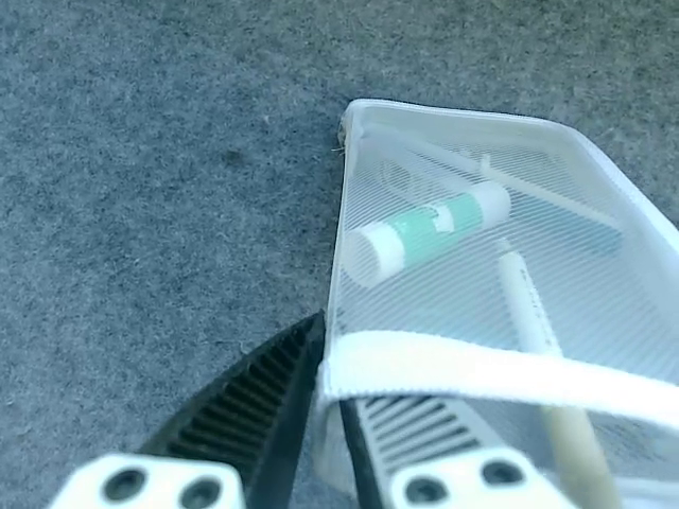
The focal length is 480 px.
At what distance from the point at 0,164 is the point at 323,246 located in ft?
0.66

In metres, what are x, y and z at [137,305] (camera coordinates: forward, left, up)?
(0.267, 0.112, -0.028)

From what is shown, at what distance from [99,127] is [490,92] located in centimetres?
22.8

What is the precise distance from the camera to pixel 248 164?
274 millimetres

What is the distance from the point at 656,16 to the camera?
27.0cm

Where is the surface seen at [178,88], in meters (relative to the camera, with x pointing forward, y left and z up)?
(0.284, 0.095, 0.098)

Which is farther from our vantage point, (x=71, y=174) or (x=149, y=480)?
(x=71, y=174)

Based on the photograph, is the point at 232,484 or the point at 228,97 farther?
the point at 228,97

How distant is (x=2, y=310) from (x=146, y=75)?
158mm

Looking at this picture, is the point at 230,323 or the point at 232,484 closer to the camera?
the point at 232,484

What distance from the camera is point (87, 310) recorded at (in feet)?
0.88

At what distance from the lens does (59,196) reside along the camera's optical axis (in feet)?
0.92

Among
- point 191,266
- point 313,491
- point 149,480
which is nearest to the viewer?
point 149,480

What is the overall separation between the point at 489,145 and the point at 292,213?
0.370 feet

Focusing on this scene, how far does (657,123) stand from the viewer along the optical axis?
26.1 cm

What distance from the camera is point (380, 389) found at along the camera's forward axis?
97 mm

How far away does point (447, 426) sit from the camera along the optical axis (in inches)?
3.40

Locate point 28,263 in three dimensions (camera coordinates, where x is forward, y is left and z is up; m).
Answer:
(0.275, 0.178, -0.005)

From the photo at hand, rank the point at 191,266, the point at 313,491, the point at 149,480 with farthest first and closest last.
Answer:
1. the point at 191,266
2. the point at 313,491
3. the point at 149,480

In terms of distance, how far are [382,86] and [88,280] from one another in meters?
0.20

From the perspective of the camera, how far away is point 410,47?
278mm

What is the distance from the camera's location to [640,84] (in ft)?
0.87

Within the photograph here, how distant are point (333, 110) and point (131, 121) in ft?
0.39
